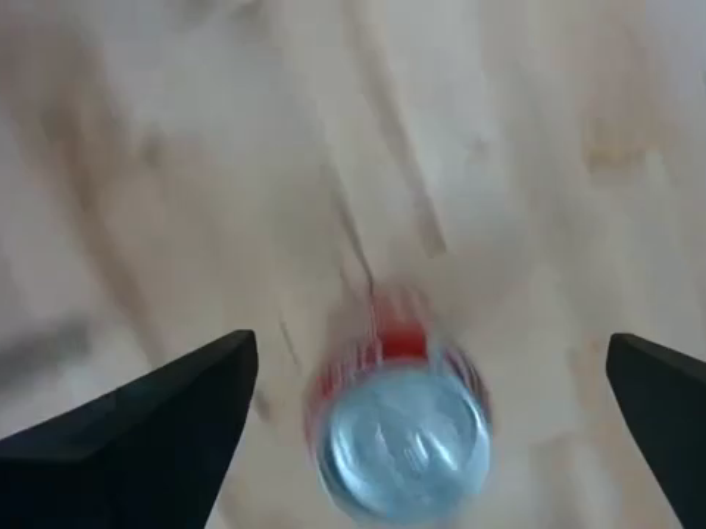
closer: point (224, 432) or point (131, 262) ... point (224, 432)
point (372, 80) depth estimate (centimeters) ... 24.7
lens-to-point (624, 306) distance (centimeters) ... 25.9
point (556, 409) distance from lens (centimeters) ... 27.0
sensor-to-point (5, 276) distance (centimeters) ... 27.0
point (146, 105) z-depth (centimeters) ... 25.4
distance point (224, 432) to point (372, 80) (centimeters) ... 20.5
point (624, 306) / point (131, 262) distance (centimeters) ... 27.5
